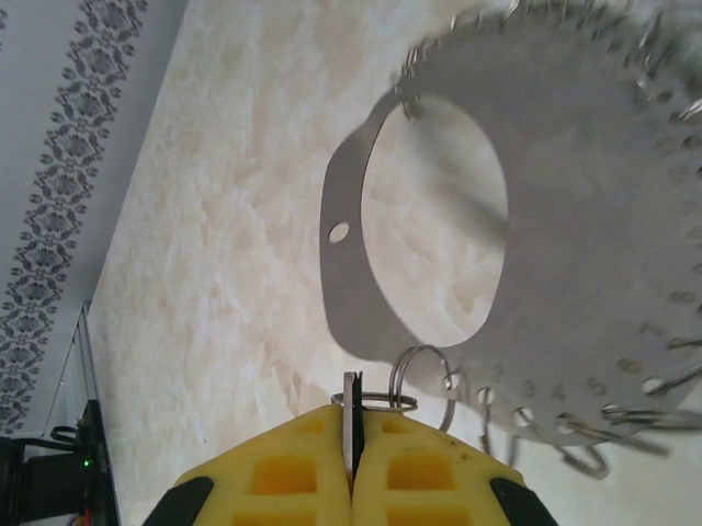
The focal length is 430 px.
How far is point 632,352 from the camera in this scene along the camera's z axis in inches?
5.00

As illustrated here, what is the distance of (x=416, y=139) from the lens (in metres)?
0.21

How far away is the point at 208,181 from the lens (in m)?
0.39

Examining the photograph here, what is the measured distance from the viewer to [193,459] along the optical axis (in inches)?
12.69

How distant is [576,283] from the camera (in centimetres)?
14.3

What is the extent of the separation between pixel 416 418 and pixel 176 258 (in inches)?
12.55

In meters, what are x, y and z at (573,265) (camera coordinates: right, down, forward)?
(0.074, -0.001, 0.144)

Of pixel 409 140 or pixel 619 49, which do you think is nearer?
pixel 619 49

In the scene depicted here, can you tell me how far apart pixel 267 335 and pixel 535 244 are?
7.00 inches

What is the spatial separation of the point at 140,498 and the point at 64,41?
0.55 m

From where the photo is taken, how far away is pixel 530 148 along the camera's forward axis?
0.16m

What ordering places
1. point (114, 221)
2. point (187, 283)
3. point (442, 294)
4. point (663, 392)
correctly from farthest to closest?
1. point (114, 221)
2. point (187, 283)
3. point (442, 294)
4. point (663, 392)

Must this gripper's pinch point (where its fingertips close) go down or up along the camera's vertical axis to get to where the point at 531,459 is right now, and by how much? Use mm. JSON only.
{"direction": "down", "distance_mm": 29}

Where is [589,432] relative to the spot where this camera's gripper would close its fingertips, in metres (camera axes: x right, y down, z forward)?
(0.073, 0.015, 0.038)

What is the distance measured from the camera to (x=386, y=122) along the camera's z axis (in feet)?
0.74

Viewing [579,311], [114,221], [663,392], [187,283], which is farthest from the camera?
[114,221]

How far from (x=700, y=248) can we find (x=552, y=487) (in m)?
0.08

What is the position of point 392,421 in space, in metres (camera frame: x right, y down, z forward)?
(0.008, 0.029, 0.083)

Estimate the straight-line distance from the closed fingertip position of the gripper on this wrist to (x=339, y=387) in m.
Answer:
0.13

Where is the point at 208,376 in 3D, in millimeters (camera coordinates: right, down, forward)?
(-108, 82, 325)

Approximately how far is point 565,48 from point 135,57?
608mm

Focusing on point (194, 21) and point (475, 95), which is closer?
point (475, 95)

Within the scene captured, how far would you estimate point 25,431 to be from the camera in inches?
29.42

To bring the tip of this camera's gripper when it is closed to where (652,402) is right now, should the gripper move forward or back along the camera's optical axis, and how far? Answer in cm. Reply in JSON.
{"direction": "forward", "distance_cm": 2.8}

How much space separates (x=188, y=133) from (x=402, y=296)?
0.36m

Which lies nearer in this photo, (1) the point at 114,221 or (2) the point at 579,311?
(2) the point at 579,311

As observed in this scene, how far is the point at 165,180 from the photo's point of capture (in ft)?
1.61
